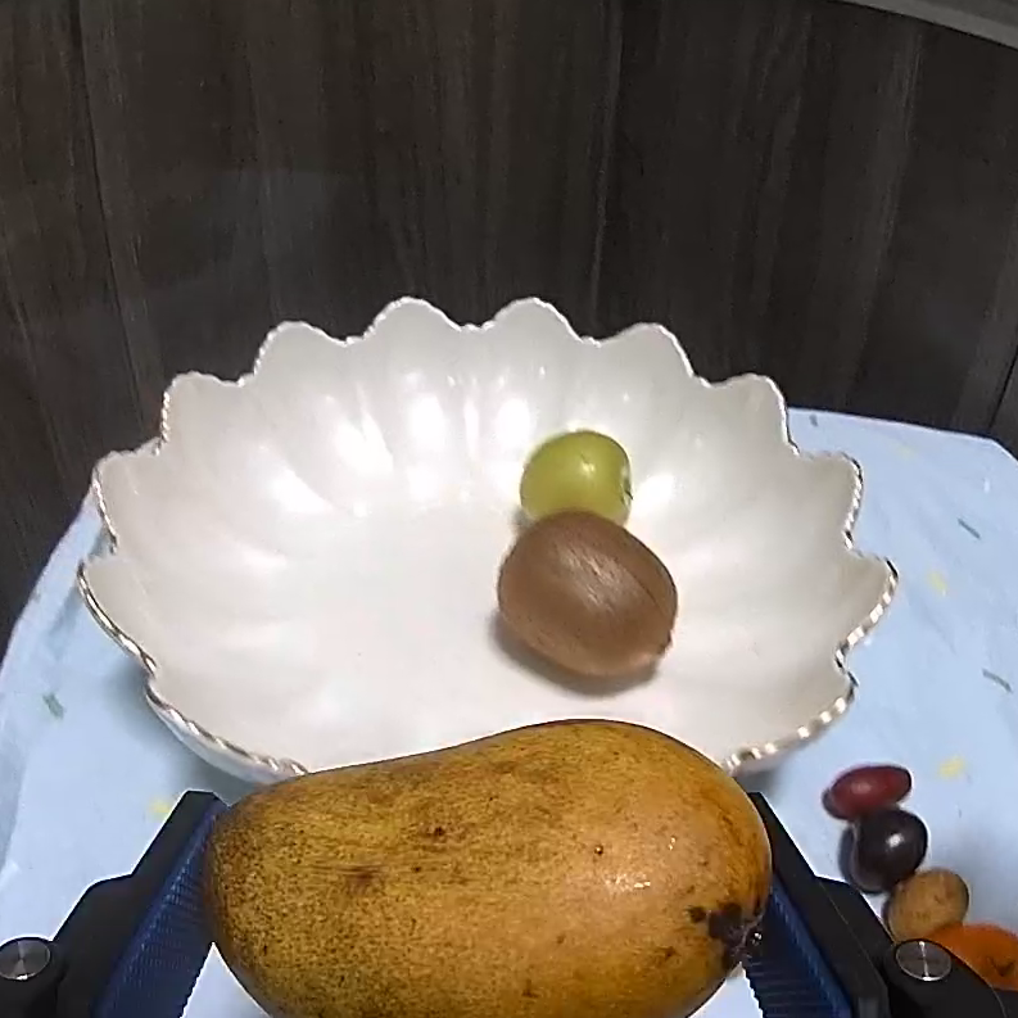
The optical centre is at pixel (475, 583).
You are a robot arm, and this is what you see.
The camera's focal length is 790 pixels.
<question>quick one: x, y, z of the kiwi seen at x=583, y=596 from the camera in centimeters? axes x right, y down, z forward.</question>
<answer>3.7, 0.0, 25.5</answer>
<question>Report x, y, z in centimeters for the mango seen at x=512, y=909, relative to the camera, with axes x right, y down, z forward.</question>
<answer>0.5, 3.4, 8.1</answer>
